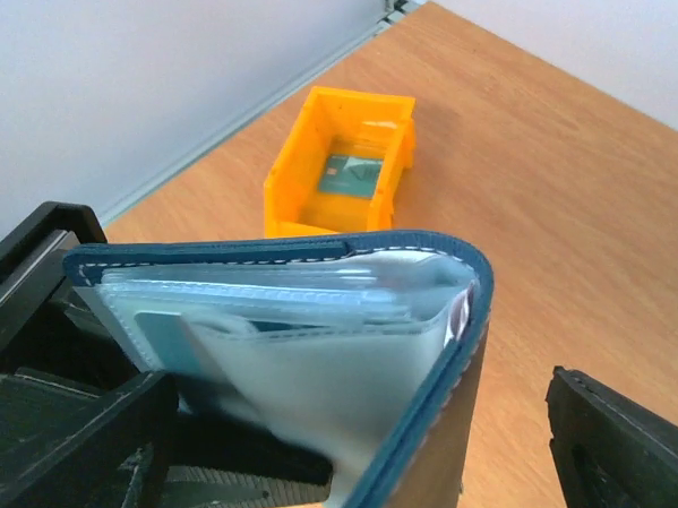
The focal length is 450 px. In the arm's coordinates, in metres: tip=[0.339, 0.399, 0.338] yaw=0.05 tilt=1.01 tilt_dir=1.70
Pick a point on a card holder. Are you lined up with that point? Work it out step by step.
Card holder: at (340, 353)
Going straight down, the gripper lands at: (362, 394)
Offset right in the picture ~ -0.001 m
Offset up in the picture ~ 0.002 m
Picture right, in the arm's axes = (cos(yaw), sin(yaw)) = (cos(0.05), sin(0.05)) = (0.999, 0.050)
Picture up, in the arm's axes = (-sin(yaw), cos(yaw)) = (-0.050, 0.999)
Move = offset right * picture right + offset up * picture up = -0.001 * (0.999, 0.050) + 0.002 * (-0.050, 0.999) = (-0.001, 0.002) m
Target = tip + move = (0.339, 0.399) + (-0.001, 0.002) = (0.338, 0.401) m
Length of the move = sqrt((-0.001)**2 + 0.002**2) = 0.002 m
Lined up (within 0.02 m)? 0.002 < 0.02, so yes
